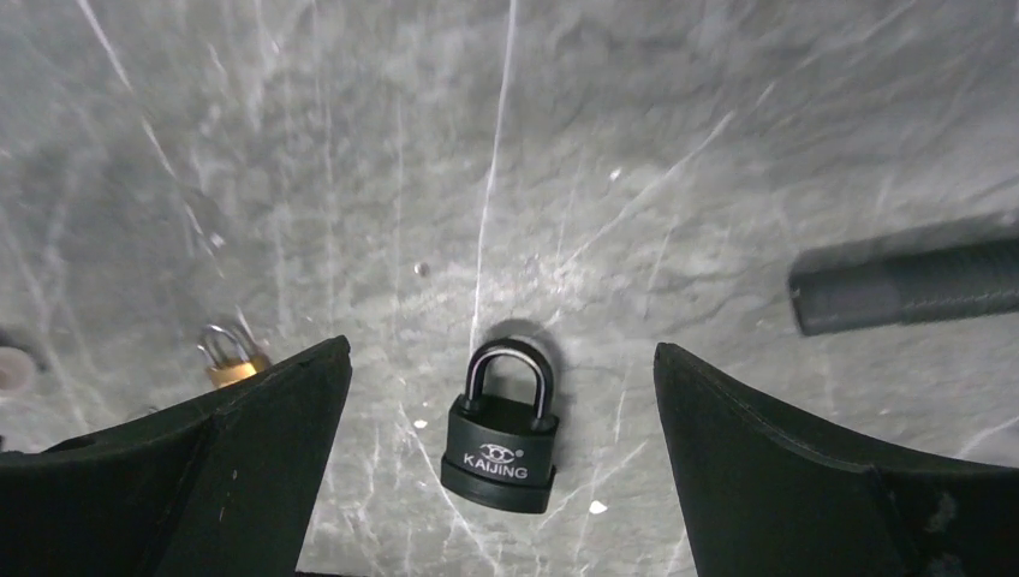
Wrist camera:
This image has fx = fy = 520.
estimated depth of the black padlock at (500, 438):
9.5 inches.
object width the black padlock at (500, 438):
2.0 inches.
